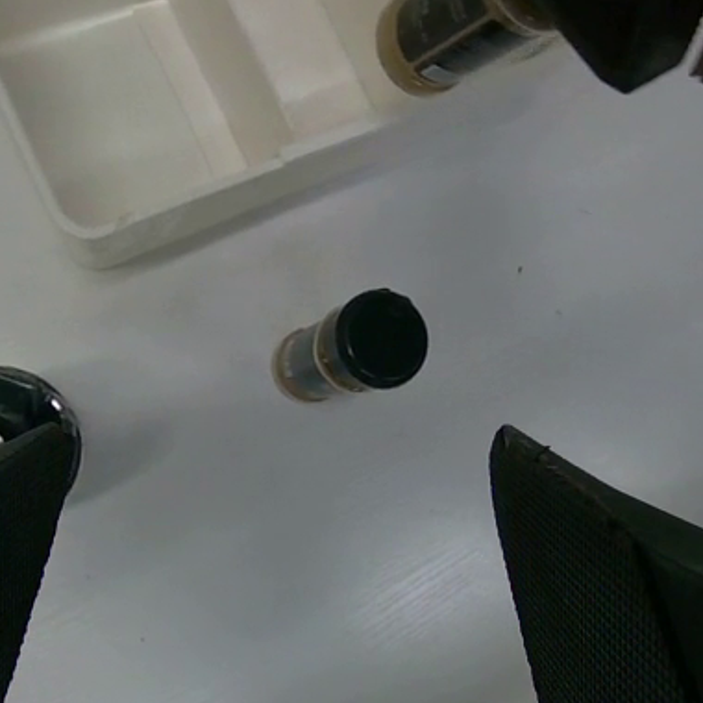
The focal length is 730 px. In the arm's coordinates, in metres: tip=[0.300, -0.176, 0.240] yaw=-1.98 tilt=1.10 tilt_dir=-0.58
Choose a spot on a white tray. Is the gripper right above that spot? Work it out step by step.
White tray: at (178, 52)
Spot straight below the gripper: (149, 470)
Error right in the image ~ 0.004 m
Error up in the image ~ 0.223 m
Image right, in the arm's axes = (cos(yaw), sin(yaw)) = (cos(-1.98), sin(-1.98)) = (-0.398, -0.917)
Image up, in the arm's axes = (-sin(yaw), cos(yaw)) = (0.917, -0.398)
Move = error right * image right + error up * image up = 0.004 * (-0.398, -0.917) + 0.223 * (0.917, -0.398) = (0.203, -0.092) m
New position = tip + move = (0.300, -0.176) + (0.203, -0.092) = (0.503, -0.268) m
Length of the move = sqrt(0.203**2 + (-0.092)**2) = 0.223 m
Lined up (within 0.02 m)? 0.223 >= 0.02, so no
